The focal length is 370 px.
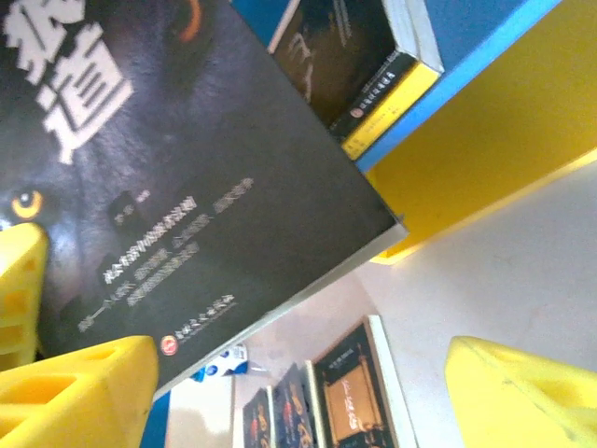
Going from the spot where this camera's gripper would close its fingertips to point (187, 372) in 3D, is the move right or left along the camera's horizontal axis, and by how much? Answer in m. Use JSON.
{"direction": "left", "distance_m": 0.038}

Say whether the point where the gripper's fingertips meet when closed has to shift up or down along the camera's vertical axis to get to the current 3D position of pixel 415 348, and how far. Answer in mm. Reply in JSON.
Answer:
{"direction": "down", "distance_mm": 85}

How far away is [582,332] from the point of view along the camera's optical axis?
0.226 m

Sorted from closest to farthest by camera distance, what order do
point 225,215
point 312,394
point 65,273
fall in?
1. point 225,215
2. point 65,273
3. point 312,394

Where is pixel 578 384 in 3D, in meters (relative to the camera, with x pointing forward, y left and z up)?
(0.069, -0.054, -0.030)

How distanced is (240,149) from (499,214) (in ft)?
0.836

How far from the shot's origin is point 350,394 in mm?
402

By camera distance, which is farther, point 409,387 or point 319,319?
point 319,319

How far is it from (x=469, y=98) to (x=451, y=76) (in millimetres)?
182

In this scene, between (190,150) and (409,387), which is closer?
(190,150)

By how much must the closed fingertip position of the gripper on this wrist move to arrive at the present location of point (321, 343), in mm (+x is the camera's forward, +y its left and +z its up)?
(415, -33, -133)

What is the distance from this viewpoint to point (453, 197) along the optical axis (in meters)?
0.327

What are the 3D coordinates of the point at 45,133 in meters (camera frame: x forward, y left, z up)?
(0.156, 0.108, 0.039)

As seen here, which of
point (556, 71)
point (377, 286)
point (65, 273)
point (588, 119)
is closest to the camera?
point (65, 273)

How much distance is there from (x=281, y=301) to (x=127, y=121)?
89 mm

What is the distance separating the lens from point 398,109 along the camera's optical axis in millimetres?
192

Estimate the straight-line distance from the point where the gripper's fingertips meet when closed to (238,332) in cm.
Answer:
2.7

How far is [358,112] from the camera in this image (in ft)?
0.652

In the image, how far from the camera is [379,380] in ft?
1.187

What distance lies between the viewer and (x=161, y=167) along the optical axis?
5.00 inches

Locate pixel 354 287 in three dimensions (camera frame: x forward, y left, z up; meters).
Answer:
(0.462, -0.072, -0.080)

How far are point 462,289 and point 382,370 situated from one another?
0.115 metres

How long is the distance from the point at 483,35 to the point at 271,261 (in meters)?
0.136

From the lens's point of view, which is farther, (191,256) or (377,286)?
(377,286)

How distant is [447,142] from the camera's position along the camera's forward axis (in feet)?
1.133

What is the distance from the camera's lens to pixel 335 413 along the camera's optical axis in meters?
0.421
